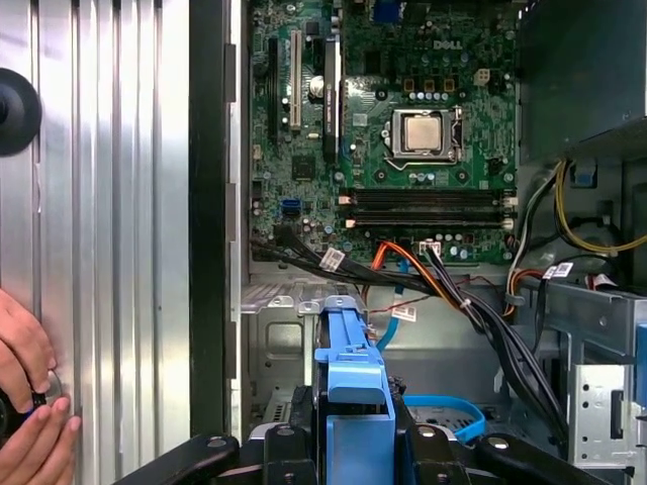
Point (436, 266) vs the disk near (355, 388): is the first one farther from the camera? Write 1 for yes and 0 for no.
1
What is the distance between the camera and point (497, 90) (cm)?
36.6 cm
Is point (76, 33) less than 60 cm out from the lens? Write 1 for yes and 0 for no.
1
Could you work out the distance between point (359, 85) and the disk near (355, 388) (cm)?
31.2 cm
